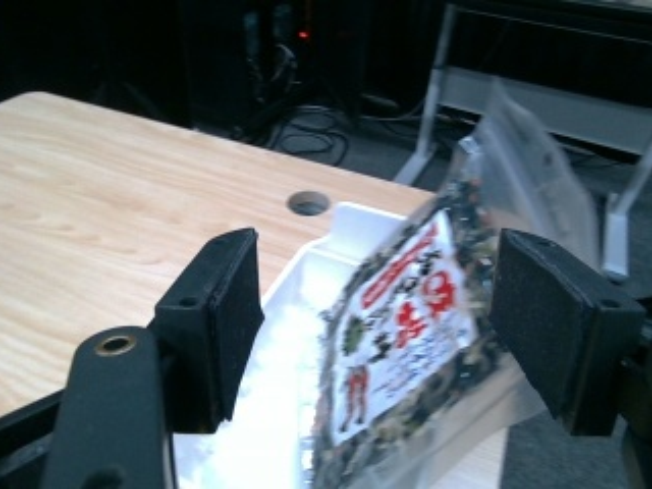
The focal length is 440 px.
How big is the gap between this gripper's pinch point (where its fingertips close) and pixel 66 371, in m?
0.332

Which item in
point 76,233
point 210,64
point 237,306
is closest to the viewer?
point 237,306

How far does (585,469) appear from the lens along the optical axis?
0.882 meters

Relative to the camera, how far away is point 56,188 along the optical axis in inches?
20.80

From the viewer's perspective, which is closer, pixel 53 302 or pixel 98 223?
pixel 53 302

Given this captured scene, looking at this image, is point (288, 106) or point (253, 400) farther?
point (288, 106)

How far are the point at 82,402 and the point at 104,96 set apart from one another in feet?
5.684

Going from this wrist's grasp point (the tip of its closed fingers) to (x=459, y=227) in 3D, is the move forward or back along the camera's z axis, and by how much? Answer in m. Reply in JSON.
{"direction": "forward", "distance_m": 0.113}

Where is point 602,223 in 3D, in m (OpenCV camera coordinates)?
(0.939, -0.073, 1.474)

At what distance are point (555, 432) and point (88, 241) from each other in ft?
3.176

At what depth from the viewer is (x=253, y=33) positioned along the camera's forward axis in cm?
166.7

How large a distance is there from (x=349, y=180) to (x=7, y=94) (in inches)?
49.10

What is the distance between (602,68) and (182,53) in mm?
1394

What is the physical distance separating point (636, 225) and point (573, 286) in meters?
1.763

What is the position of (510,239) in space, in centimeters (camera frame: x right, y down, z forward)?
(3.9, -0.1, 9.4)

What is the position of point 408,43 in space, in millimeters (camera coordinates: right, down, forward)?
(346, -840, 1838)

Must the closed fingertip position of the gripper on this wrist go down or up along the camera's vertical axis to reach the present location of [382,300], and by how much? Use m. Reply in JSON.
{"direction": "down", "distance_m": 0.027}

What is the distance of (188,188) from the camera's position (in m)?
0.532

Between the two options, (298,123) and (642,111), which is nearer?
(642,111)

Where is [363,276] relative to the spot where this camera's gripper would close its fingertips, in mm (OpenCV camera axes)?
(14, 15, 186)

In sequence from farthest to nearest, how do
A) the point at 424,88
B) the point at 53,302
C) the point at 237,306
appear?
the point at 424,88, the point at 53,302, the point at 237,306

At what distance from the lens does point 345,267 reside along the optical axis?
0.371 m

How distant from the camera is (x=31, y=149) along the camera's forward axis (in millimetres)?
591

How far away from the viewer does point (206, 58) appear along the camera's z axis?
64.83 inches

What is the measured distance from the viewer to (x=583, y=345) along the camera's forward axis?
70 mm

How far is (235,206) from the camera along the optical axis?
509 millimetres

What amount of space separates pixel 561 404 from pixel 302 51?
2079 millimetres
